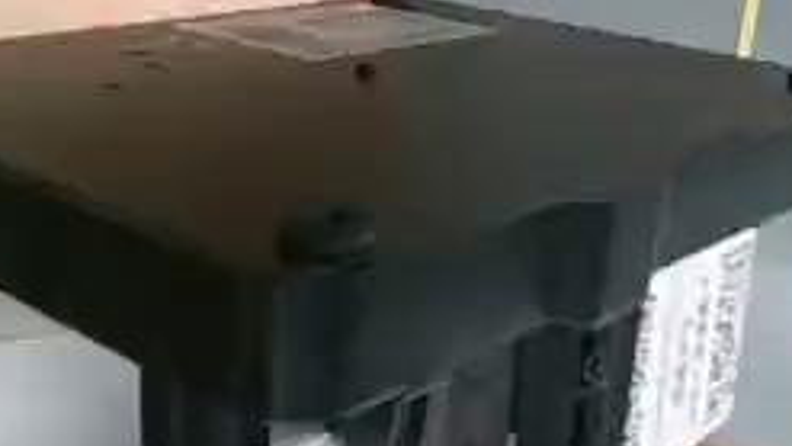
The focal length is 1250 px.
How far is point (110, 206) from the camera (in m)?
0.180
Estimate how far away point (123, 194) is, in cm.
18.4
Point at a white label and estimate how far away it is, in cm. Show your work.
Location: (315, 33)
Edge pixels: (187, 32), (488, 32)
Size in pixels = 488 − 187 = 301 px
Physical size ≈ 7.7 cm
Depth = focal length × physical size / size in pixels = 1250 × 7.7 / 301 = 32.0 cm
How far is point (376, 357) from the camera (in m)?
0.166
